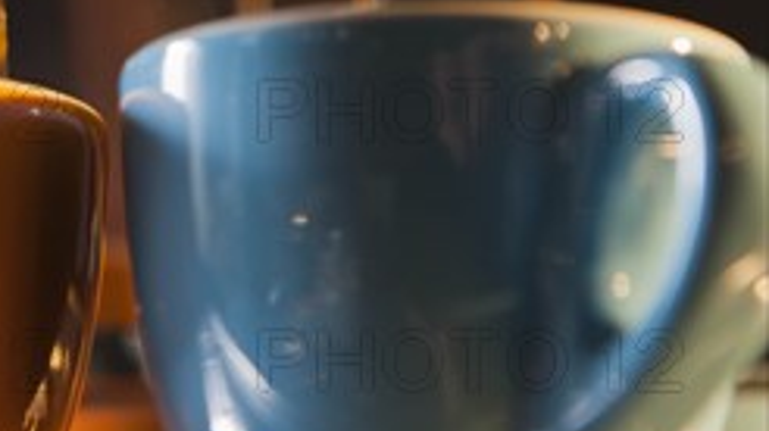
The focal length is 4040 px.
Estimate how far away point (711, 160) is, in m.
0.433
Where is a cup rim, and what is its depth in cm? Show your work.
Pixel: (454, 10)
Endpoints: (123, 67), (736, 42)
Size in pixels = sqrt((736 - 123)^2 + (67 - 42)^2) = 614 px
Physical size ≈ 6.7 cm
Depth = focal length * physical size / size in pixels = 4040 * 6.7 / 614 = 44.1 cm
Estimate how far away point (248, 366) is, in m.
0.447
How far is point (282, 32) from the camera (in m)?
0.443
